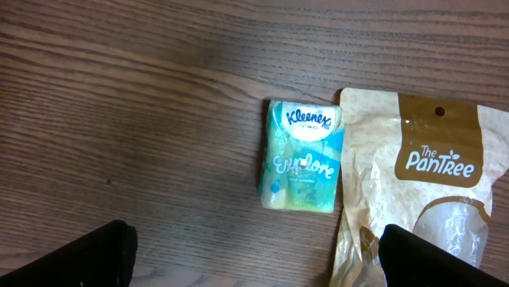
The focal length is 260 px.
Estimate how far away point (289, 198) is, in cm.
17.7
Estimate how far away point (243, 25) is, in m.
0.184
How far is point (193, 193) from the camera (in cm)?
20.0
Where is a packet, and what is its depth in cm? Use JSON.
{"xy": [425, 160], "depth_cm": 18.5}
